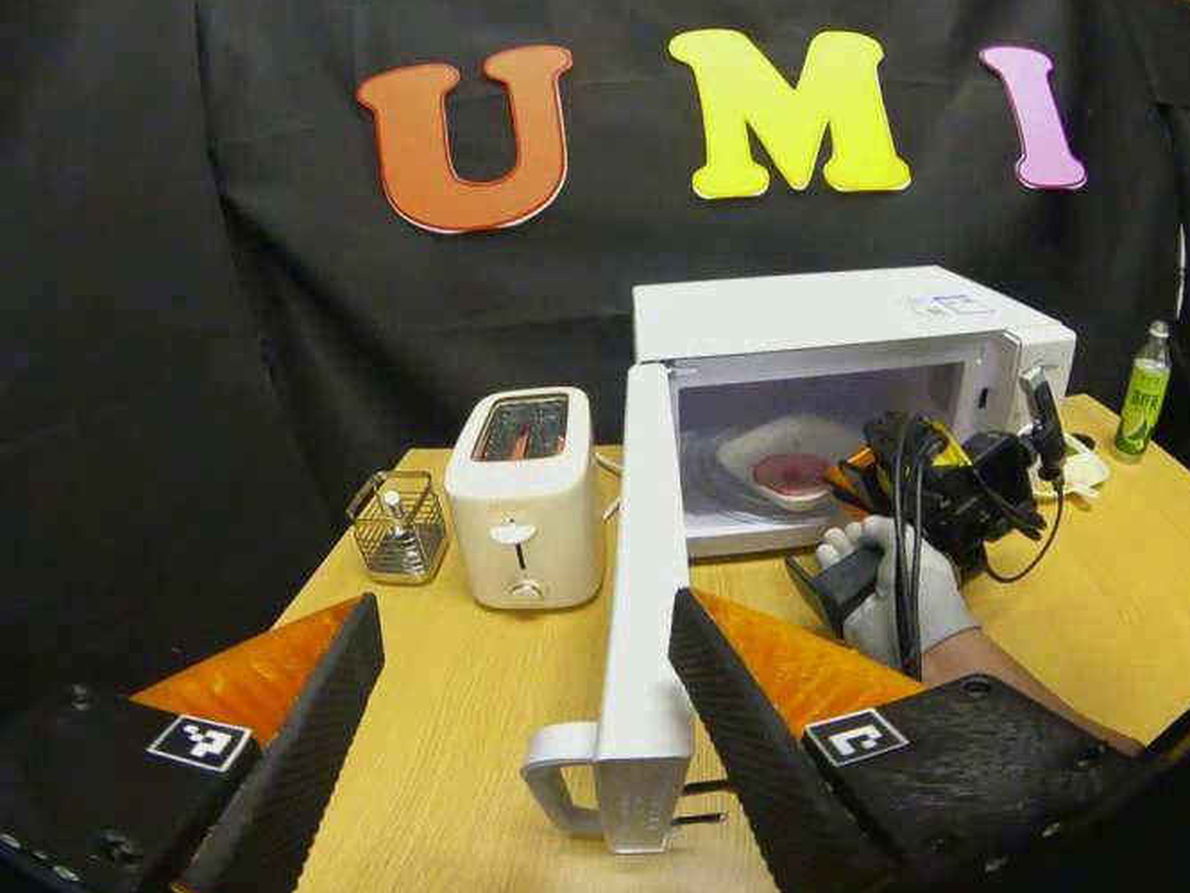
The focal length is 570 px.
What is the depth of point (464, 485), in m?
0.426
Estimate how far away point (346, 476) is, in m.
0.870
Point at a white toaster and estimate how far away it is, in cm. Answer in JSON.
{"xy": [523, 489], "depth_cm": 41.5}
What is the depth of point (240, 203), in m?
0.729
